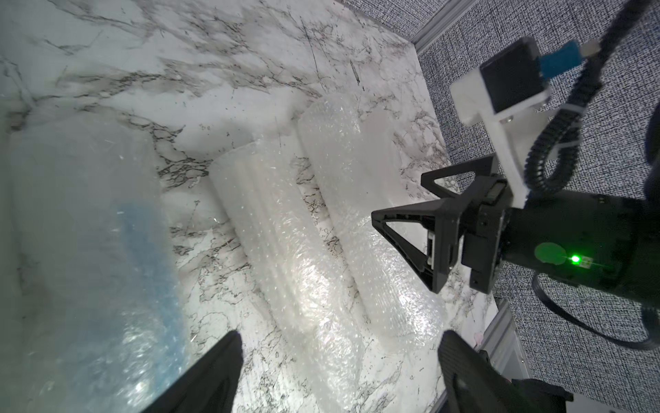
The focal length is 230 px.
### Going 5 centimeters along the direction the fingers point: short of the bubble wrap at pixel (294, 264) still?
yes

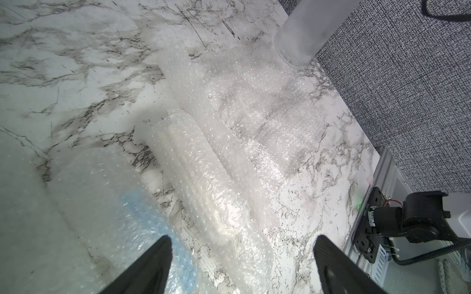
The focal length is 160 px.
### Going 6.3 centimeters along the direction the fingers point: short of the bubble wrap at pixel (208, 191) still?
yes

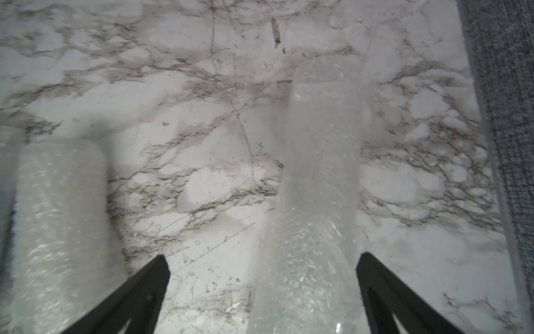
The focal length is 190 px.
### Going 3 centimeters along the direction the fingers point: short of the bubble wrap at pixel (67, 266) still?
yes

